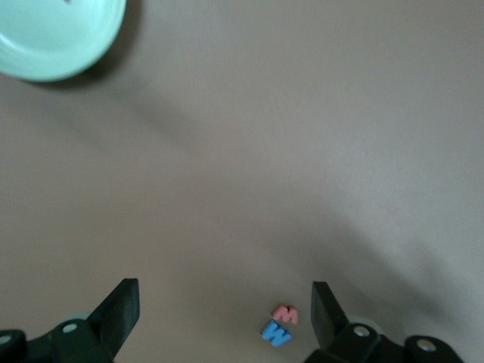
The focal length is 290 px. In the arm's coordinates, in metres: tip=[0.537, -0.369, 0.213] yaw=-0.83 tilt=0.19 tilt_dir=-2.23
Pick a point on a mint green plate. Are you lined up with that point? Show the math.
Mint green plate: pixel (53, 39)
Going straight down, the gripper lands at: (230, 188)
Offset right in the image: about -0.184 m
Offset up in the image: about 0.175 m
Image right, in the arm's axes = (cos(yaw), sin(yaw)) = (cos(-0.83), sin(-0.83)) = (0.675, -0.738)
Image up, in the arm's axes = (-sin(yaw), cos(yaw)) = (0.738, 0.675)
Move = offset right * image right + offset up * image up = -0.184 * (0.675, -0.738) + 0.175 * (0.738, 0.675) = (0.005, 0.254) m
New position = tip + move = (0.537, -0.369) + (0.005, 0.254) = (0.542, -0.115) m
Distance to move = sqrt(0.005^2 + 0.254^2) = 0.254 m
Lined up (within 0.02 m)? 0.254 >= 0.02, so no
